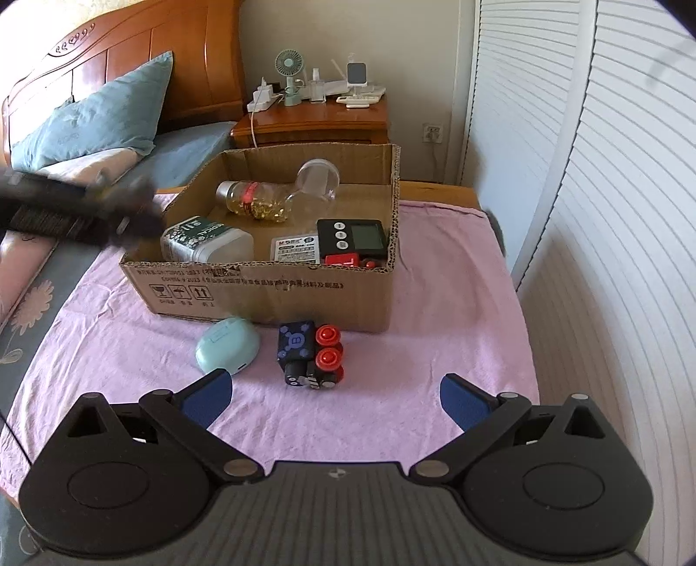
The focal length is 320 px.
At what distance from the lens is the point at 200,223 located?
0.314 meters

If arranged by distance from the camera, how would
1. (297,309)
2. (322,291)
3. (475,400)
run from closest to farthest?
(475,400) < (322,291) < (297,309)

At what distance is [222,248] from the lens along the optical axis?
0.282 meters

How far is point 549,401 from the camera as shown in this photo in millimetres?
472

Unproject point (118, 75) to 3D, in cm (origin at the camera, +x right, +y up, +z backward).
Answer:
(-89.6, 91.0, -85.4)

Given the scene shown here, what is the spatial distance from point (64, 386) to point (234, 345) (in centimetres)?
22.8

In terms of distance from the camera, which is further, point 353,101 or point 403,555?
point 353,101

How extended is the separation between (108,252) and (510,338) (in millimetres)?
539

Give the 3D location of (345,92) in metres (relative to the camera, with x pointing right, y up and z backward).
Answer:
(0.027, 0.721, -0.974)

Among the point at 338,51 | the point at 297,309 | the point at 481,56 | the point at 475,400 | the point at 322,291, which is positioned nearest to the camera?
the point at 475,400

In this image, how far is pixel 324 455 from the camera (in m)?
0.217

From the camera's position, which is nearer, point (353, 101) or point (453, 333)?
point (453, 333)

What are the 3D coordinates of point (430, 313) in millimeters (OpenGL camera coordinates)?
(87, -13, -295)

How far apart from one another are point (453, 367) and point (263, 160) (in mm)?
362

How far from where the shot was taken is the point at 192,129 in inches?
38.71

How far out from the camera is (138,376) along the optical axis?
26.6 cm

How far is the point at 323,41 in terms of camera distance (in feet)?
3.030

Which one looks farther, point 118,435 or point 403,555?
point 118,435

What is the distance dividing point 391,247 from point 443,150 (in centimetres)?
122.1

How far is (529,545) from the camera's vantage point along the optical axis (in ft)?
0.106

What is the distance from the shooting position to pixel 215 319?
0.299 m

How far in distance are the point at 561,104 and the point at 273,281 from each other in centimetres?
62.3

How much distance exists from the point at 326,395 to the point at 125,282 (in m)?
0.300
